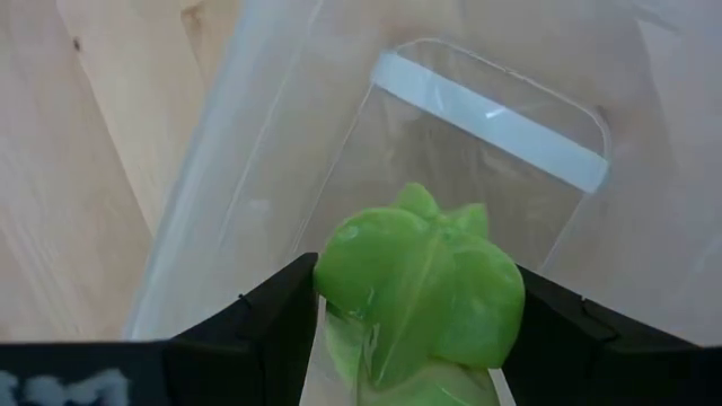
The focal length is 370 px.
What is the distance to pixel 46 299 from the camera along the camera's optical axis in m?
0.16

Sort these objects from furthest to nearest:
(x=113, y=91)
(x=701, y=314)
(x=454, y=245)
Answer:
(x=113, y=91)
(x=701, y=314)
(x=454, y=245)

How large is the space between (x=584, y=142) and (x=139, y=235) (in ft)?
0.56

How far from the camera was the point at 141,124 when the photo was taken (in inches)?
5.59

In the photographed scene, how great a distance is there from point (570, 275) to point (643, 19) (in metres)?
0.08

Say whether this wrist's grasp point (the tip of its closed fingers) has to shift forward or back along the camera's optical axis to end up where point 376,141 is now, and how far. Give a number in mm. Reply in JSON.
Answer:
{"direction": "forward", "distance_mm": 19}

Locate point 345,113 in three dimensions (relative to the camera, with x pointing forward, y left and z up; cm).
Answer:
(12.8, 0.6, 3.2)

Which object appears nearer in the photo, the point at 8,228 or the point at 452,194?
the point at 452,194

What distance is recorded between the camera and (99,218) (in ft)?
0.50

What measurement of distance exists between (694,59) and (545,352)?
0.10 m

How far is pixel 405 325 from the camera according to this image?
0.08 metres

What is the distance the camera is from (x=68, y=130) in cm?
14.8

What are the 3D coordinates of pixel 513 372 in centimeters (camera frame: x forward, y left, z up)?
(8.3, -3.5, -3.8)

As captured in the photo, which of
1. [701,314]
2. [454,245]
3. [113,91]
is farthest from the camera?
[113,91]

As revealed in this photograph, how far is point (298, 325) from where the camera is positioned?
0.263ft

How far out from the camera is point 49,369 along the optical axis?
0.04 metres

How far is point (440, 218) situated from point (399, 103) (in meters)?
0.06

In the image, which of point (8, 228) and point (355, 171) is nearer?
point (355, 171)

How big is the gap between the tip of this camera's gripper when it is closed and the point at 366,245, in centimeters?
2.9

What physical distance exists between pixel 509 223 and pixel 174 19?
0.14 m

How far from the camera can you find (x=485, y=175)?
0.12 meters

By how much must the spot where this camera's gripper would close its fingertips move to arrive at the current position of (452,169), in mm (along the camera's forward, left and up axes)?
(16, -20, 31)

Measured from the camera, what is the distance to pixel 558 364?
0.07 m

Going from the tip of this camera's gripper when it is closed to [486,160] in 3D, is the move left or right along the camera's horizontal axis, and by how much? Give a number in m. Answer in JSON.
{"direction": "right", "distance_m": 0.031}

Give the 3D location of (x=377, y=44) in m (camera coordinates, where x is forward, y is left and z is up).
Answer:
(0.123, -0.005, 0.054)

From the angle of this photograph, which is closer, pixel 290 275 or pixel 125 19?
pixel 290 275

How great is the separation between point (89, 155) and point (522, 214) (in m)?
0.17
